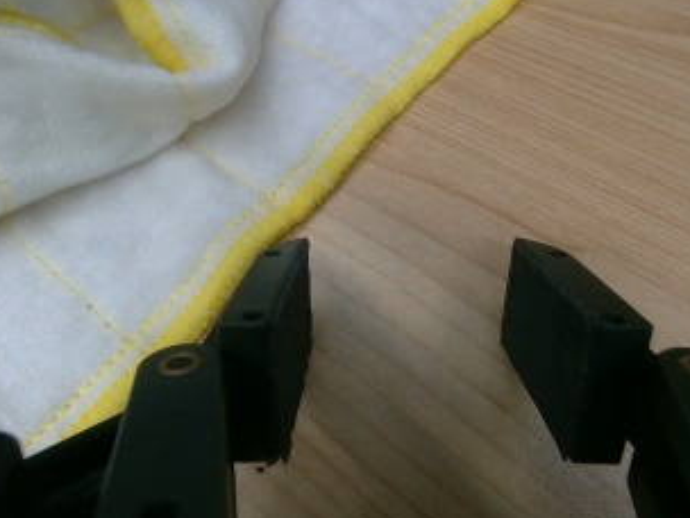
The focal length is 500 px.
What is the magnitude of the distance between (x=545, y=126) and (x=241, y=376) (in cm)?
11.2

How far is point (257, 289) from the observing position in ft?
0.24

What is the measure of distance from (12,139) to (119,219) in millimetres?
32

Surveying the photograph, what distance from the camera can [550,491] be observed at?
0.09m

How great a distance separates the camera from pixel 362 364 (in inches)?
4.23

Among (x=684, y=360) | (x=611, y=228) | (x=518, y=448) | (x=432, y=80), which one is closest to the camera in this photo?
(x=684, y=360)

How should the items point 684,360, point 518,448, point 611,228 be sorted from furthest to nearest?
1. point 611,228
2. point 518,448
3. point 684,360

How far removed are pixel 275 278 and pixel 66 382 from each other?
0.171 ft

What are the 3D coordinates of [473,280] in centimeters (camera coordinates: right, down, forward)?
(3.0, 0.5, 11.5)

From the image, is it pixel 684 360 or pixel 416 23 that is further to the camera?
pixel 416 23

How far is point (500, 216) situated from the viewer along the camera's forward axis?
0.12 metres

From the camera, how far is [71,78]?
0.399 feet

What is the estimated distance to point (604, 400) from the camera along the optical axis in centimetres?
7.0

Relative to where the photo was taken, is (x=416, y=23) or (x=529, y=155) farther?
(x=416, y=23)

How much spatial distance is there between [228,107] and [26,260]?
0.213ft

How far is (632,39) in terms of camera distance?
149 mm

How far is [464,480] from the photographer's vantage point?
96mm

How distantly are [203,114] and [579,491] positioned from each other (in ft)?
0.41

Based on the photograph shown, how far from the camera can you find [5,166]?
0.12 meters

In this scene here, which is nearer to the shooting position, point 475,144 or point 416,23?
point 475,144

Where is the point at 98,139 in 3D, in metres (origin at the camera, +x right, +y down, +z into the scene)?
(-0.063, -0.030, 0.128)

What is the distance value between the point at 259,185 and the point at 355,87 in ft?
0.14

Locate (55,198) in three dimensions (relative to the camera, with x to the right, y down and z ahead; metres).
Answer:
(-0.075, -0.016, 0.129)
